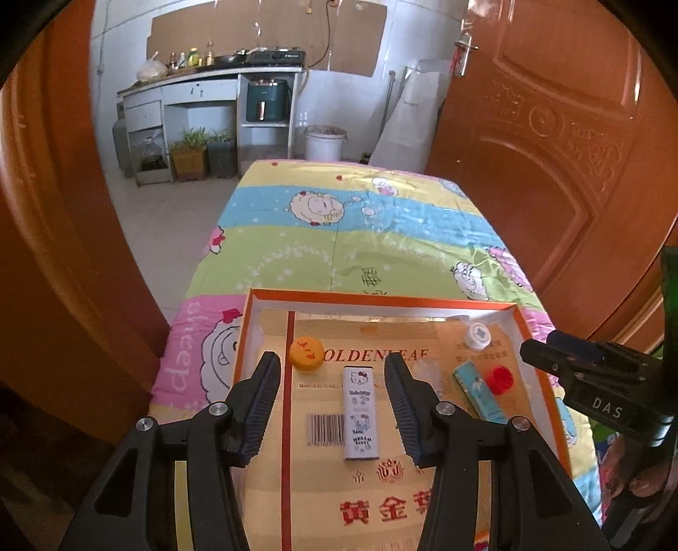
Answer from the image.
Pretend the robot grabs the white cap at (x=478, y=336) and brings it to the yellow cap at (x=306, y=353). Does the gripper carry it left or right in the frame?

left

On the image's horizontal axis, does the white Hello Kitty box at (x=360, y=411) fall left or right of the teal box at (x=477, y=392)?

left

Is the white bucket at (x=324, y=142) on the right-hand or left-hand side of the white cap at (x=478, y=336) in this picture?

left

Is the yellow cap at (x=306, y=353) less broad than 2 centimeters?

no

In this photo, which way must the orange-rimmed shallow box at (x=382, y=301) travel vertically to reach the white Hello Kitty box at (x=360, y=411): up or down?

down

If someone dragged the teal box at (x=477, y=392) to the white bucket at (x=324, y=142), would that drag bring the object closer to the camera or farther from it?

farther

